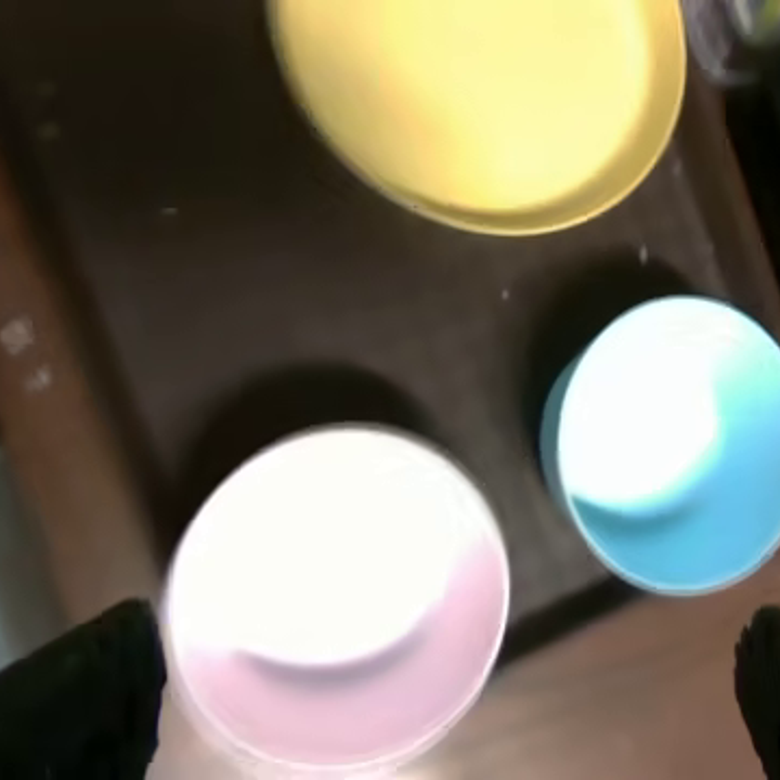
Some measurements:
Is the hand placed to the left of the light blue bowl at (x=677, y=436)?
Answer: yes
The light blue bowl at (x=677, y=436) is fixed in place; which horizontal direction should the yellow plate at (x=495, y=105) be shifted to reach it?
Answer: right
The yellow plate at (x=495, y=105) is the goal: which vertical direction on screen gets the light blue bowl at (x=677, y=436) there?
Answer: up
